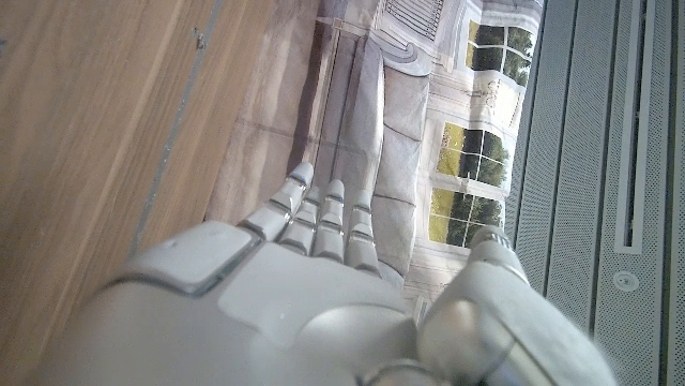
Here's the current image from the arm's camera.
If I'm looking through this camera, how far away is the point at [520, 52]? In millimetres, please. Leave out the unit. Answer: 788
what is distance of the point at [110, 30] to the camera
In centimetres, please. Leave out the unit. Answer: 19.3
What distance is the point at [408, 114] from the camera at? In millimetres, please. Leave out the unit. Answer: 720
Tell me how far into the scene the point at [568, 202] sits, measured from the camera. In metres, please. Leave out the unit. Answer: 1.239
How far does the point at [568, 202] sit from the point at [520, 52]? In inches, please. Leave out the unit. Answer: 34.2
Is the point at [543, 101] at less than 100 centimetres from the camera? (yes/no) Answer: no
